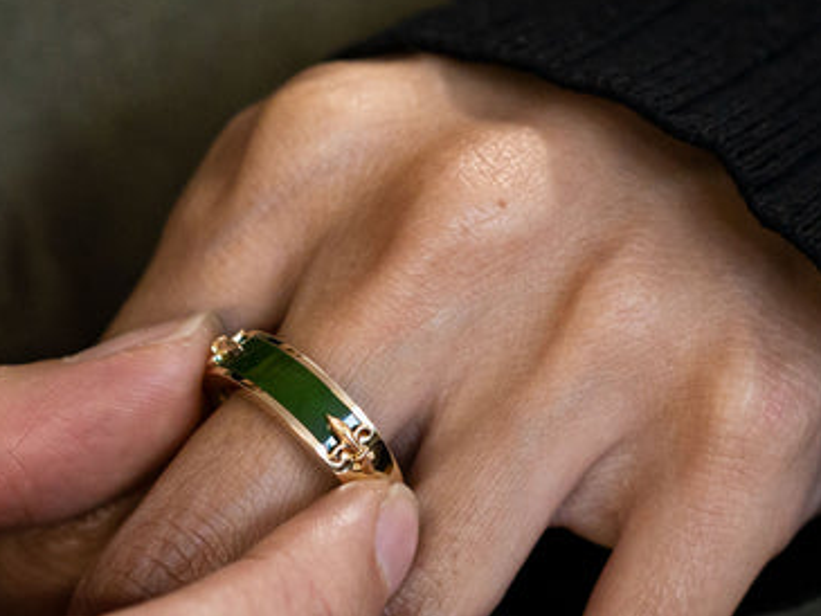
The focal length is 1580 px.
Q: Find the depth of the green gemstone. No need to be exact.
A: about 6 inches
